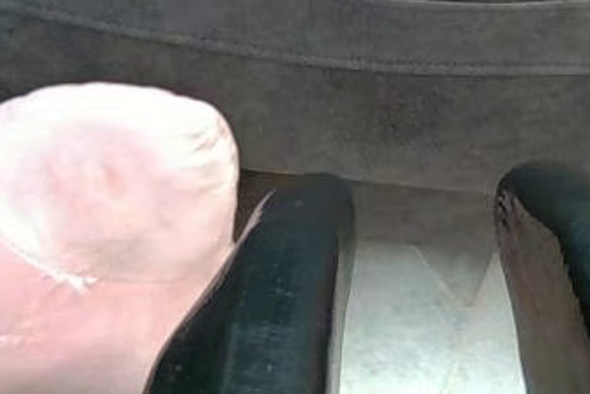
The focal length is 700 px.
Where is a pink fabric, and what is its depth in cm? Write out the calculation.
Pixel: (28, 242)
Edge pixels: (27, 96), (27, 382)
Size in the image = 382 - 96 = 286 px
Physical size ≈ 14.2 cm
Depth = focal length · physical size / size in the image = 700 · 14.2 / 286 = 34.8 cm
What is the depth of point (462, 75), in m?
0.365
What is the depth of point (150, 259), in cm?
35.7
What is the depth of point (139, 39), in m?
0.334
